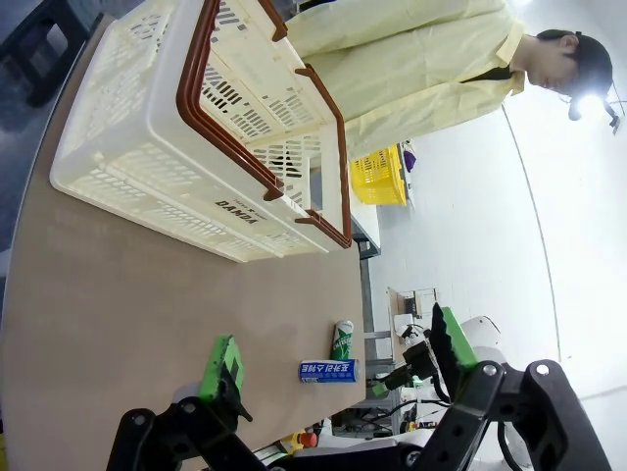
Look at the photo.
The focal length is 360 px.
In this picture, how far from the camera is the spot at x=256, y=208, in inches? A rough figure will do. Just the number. 15
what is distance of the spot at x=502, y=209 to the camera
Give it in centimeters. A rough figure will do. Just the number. 410
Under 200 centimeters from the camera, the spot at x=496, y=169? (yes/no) no
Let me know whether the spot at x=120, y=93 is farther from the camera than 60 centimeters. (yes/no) no
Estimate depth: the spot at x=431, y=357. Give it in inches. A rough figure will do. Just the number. 32
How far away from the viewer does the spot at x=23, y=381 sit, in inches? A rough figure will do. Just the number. 9
